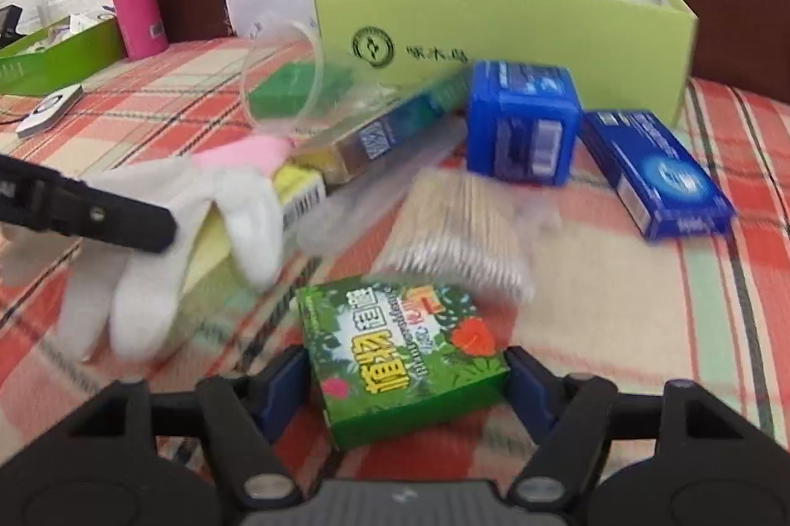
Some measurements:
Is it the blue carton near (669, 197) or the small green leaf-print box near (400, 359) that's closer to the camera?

The small green leaf-print box.

